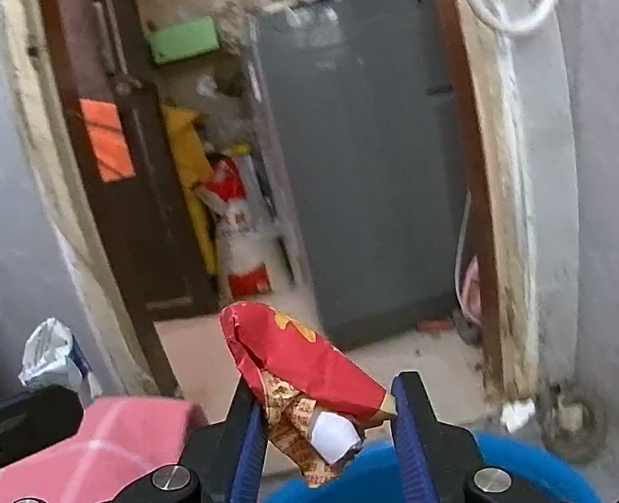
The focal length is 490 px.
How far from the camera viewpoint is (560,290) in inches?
30.47

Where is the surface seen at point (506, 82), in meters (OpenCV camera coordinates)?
(0.293, -0.253, 0.662)

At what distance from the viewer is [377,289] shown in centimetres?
114.3

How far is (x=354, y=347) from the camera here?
1190 millimetres

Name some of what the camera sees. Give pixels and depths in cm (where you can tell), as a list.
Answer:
- crumpled red wrapper (306, 373): 10.6 cm
- white wrapper (54, 353)

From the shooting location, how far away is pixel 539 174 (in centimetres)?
70.5

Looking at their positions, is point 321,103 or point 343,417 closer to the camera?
point 343,417

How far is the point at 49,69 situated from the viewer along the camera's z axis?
633 millimetres

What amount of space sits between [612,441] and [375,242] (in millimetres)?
661

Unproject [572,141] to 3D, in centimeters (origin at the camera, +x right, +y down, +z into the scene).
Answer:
(41.3, -17.5, 68.2)

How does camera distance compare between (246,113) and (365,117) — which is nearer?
(365,117)

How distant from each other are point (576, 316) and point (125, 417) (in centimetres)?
77.2

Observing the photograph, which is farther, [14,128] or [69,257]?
[69,257]

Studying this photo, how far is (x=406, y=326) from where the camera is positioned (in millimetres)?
1191

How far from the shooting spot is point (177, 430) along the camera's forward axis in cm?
33.0

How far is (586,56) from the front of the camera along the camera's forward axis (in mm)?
580

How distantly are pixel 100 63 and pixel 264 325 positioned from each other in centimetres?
146.5

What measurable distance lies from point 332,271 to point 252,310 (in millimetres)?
1005
